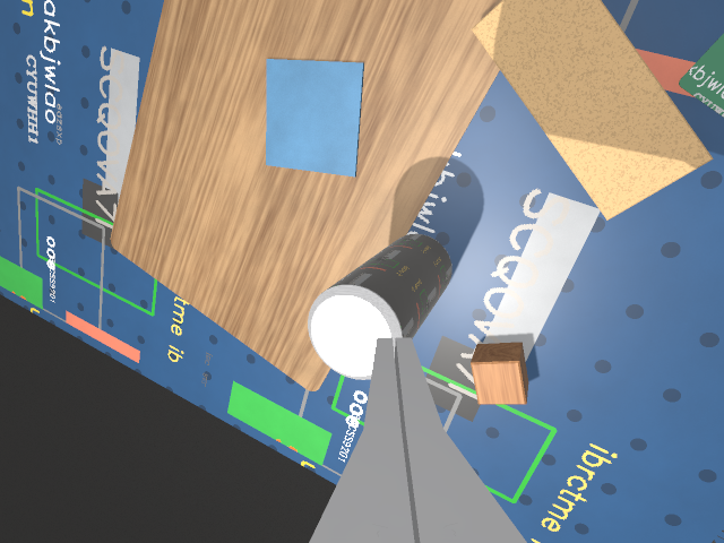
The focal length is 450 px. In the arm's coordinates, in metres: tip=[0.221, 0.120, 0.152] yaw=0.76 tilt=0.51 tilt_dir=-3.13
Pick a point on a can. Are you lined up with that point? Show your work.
Can: pixel (378, 303)
Spot straight below the gripper: (479, 230)
Gap right in the image ≈ -0.029 m
Gap up in the image ≈ -0.011 m
Image right, in the arm's axes = (cos(yaw), sin(yaw)) = (cos(0.76), sin(0.76)) = (0.725, 0.689)
Image up, in the arm's axes = (-sin(yaw), cos(yaw)) = (-0.689, 0.725)
Move = gap right × image right + gap up × image up = -0.029 × (0.725, 0.689) + (-0.011) × (-0.689, 0.725) = (-0.013, -0.028) m
Target = tip + move = (0.221, 0.120) + (-0.013, -0.028) = (0.208, 0.092) m
Length of the move = √((-0.013)² + (-0.028)²) = 0.031 m
Lined up (within 0.02 m)? 0.031 ≥ 0.02, so no
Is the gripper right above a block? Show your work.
Block: pixel (500, 373)
Spot straight below the gripper: (479, 230)
Gap right in the image ≈ 0.025 m
Gap up in the image ≈ -0.093 m
Image right, in the arm's axes = (cos(yaw), sin(yaw)) = (cos(0.76), sin(0.76)) = (0.725, 0.689)
Image up, in the arm's axes = (-sin(yaw), cos(yaw)) = (-0.689, 0.725)
Move = gap right × image right + gap up × image up = 0.025 × (0.725, 0.689) + (-0.093) × (-0.689, 0.725) = (0.082, -0.050) m
Target = tip + move = (0.221, 0.120) + (0.082, -0.050) = (0.303, 0.070) m
Length of the move = √(0.082² + (-0.050)²) = 0.096 m
Lined up (within 0.02 m)? 0.096 ≥ 0.02, so no
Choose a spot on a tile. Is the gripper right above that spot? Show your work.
Tile: pixel (313, 115)
Spot straight below the gripper: (479, 230)
Gap right in the image ≈ -0.128 m
Gap up in the image ≈ 0.080 m
Image right, in the arm's axes = (cos(yaw), sin(yaw)) = (cos(0.76), sin(0.76)) = (0.725, 0.689)
Image up, in the arm's axes = (-sin(yaw), cos(yaw)) = (-0.689, 0.725)
Move = gap right × image right + gap up × image up = -0.128 × (0.725, 0.689) + 0.080 × (-0.689, 0.725) = (-0.148, -0.030) m
Target = tip + move = (0.221, 0.120) + (-0.148, -0.030) = (0.073, 0.090) m
Length of the move = √((-0.148)² + (-0.030)²) = 0.151 m
Lined up (within 0.02 m)? 0.151 ≥ 0.02, so no
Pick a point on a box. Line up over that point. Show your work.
Box: pixel (592, 97)
Spot straight below the gripper: (479, 230)
Gap right in the image ≈ 0.061 m
Gap up in the image ≈ 0.086 m
Image right, in the arm's axes = (cos(yaw), sin(yaw)) = (cos(0.76), sin(0.76)) = (0.725, 0.689)
Image up, in the arm's axes = (-sin(yaw), cos(yaw)) = (-0.689, 0.725)
Move = gap right × image right + gap up × image up = 0.061 × (0.725, 0.689) + 0.086 × (-0.689, 0.725) = (-0.015, 0.104) m
Target = tip + move = (0.221, 0.120) + (-0.015, 0.104) = (0.206, 0.224) m
Length of the move = √((-0.015)² + 0.104²) = 0.105 m
Lined up to begin with (within 0.02 m)? 0.105 ≥ 0.02, so no
